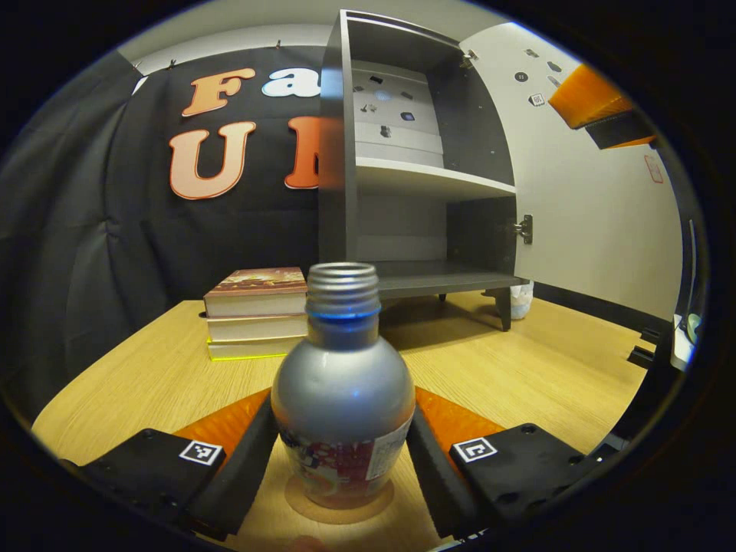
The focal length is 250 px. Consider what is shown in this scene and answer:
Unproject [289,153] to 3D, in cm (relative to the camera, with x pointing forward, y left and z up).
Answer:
(65.3, 23.3, 44.0)

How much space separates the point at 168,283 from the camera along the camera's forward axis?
0.64 m

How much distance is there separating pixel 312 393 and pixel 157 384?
34.5cm

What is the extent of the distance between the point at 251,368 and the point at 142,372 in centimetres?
20.1

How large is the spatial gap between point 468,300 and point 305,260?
1.728 feet

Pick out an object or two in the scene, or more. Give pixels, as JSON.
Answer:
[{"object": "coaster", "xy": [337, 508]}]

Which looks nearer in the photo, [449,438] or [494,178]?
[449,438]

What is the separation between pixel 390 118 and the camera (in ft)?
1.91

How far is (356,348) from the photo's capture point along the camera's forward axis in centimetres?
9.0

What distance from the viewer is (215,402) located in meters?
0.23

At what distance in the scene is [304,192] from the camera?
0.69 meters

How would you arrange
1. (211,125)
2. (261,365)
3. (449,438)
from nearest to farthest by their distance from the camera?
1. (449,438)
2. (261,365)
3. (211,125)

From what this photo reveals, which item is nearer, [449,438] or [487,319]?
[449,438]

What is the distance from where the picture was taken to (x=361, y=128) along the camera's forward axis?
560 millimetres

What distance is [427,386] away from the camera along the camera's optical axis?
0.31m

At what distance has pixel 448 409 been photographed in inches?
4.35

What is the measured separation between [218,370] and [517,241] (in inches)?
23.52

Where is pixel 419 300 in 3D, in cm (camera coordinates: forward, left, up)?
(70.5, -15.3, -7.9)
